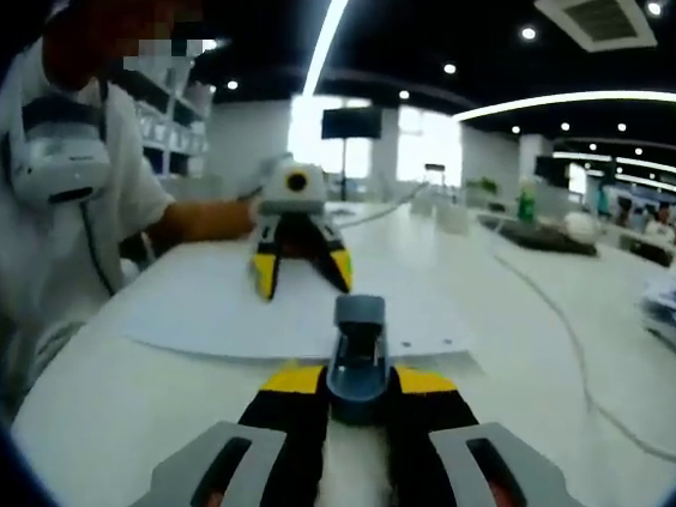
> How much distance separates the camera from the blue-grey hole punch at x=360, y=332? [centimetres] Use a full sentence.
The distance from the camera to the blue-grey hole punch at x=360, y=332 is 10.8 centimetres.
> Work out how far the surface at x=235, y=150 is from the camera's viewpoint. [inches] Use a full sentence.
The surface at x=235, y=150 sits 165.4 inches from the camera.
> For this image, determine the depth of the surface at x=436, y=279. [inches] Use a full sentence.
The distance from the camera to the surface at x=436, y=279 is 10.7 inches.
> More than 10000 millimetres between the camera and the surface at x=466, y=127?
No
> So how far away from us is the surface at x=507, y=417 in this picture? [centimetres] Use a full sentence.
Measured from the camera, the surface at x=507, y=417 is 8.6 centimetres away.
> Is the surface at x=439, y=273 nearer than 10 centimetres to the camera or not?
No
